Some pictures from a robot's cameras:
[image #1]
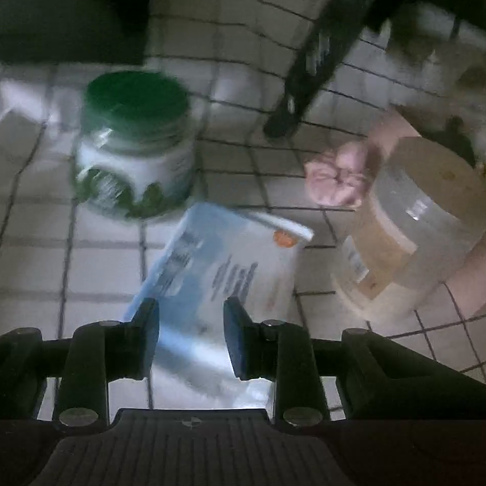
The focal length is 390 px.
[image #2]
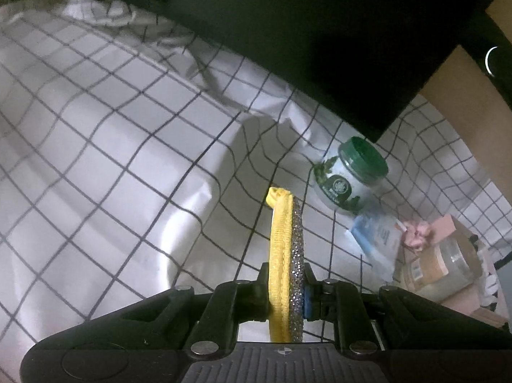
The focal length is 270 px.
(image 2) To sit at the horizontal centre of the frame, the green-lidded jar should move left.
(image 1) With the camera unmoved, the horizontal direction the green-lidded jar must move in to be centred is right.
